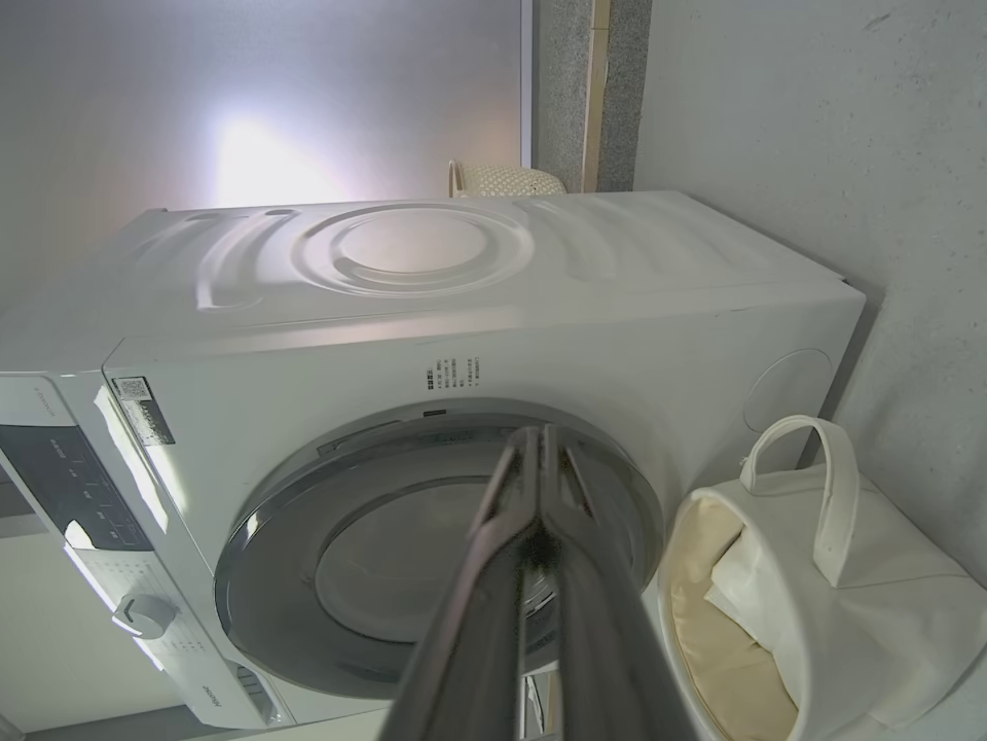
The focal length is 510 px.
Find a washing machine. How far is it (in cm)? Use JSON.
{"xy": [245, 399], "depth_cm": 37.5}
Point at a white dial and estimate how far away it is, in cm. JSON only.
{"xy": [145, 613], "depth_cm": 50.3}
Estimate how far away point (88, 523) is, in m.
0.42
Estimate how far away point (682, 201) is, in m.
0.74
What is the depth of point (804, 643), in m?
0.38
